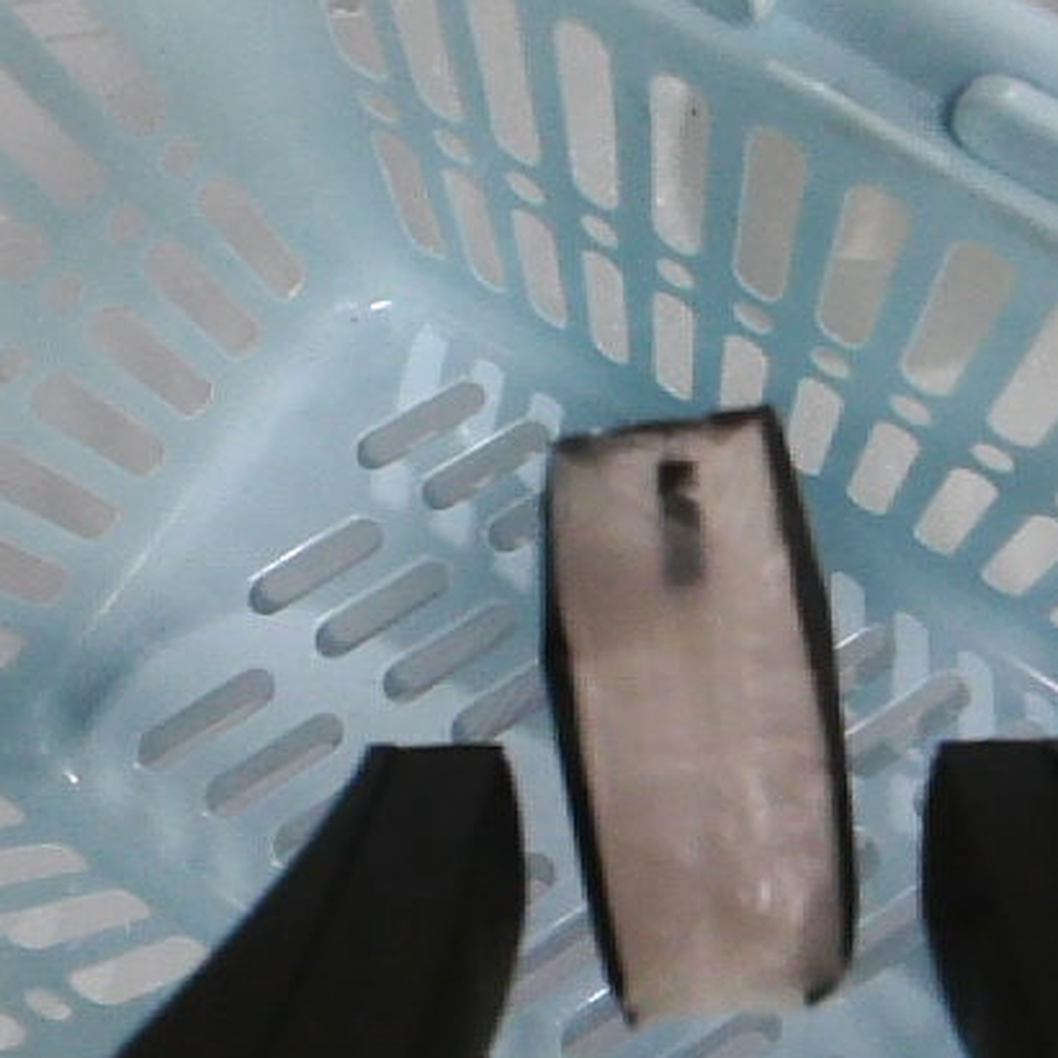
- The length of the tissue is what? No need to be exact.
- 2 inches
- Verify: width of the tissue > 2 inches?
- No
- For my depth test, please say which of the basket and the tissue is the farther object.
- The basket
